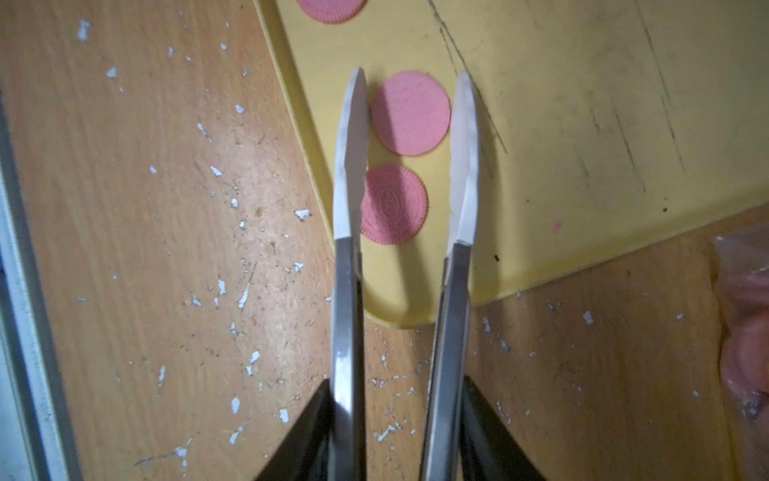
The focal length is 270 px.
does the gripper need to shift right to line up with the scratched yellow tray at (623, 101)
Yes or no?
yes
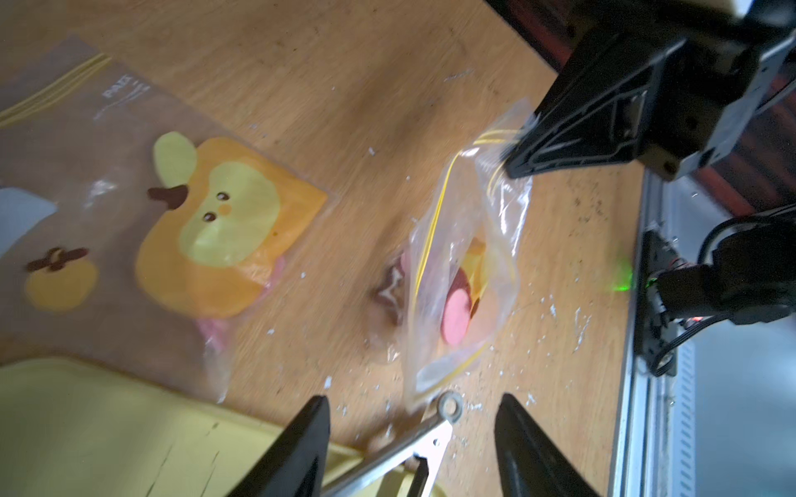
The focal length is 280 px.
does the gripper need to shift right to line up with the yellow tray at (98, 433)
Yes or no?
no
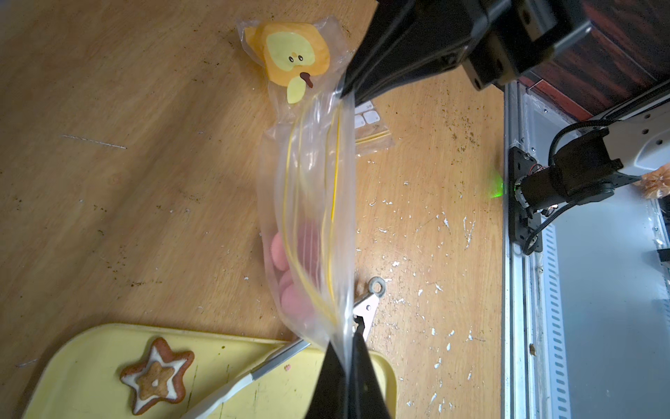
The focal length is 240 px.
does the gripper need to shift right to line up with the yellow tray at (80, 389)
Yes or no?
no
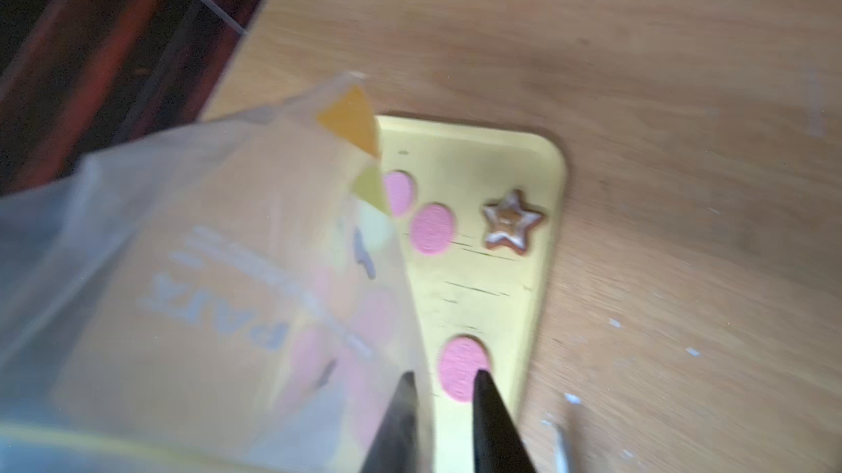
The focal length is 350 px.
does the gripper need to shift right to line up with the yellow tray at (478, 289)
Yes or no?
yes
